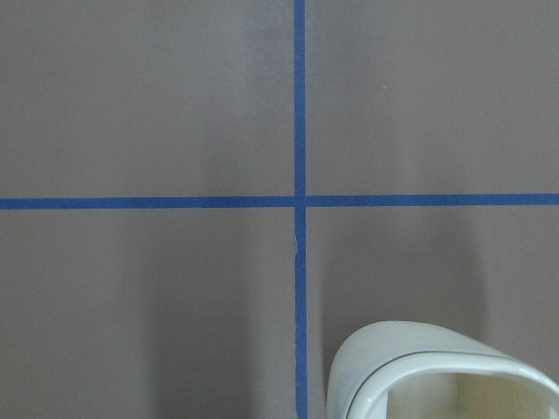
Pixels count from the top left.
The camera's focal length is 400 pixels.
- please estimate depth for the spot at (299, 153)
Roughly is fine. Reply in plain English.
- From the lens, the spot at (299, 153) is about 37 cm away.
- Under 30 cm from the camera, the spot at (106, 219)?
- No
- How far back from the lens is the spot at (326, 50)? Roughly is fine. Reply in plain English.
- In this image, the depth of the spot at (326, 50) is roughly 37 cm.
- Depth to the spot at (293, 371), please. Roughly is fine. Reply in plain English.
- From the viewpoint of this photo, the spot at (293, 371) is 35 cm away.
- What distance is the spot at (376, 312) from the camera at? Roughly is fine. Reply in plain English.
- The distance between the lens and the spot at (376, 312) is 35 cm.
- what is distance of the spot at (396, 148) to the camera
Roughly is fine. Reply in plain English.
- Relative to the camera, the spot at (396, 148) sits at a depth of 36 cm.
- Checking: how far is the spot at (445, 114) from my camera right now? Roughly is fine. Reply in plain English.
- Measured from the camera, the spot at (445, 114) is 37 cm away.
